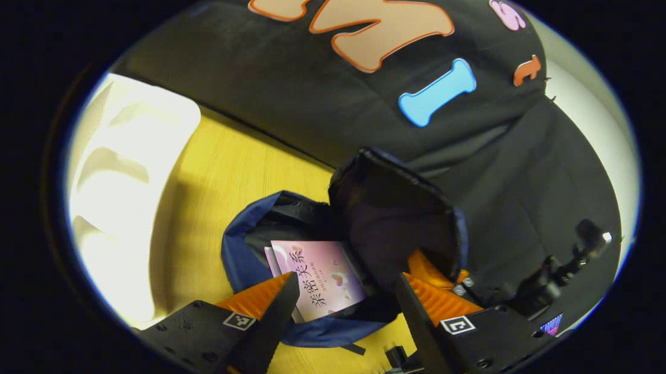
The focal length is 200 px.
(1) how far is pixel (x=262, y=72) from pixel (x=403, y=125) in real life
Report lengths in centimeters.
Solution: 36cm
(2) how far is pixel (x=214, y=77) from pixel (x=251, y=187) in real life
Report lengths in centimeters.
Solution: 28cm
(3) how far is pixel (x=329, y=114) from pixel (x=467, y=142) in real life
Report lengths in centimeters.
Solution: 45cm
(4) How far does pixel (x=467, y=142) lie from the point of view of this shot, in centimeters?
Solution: 50cm
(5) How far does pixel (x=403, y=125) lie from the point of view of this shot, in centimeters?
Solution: 45cm
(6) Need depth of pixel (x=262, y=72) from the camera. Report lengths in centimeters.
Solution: 28cm
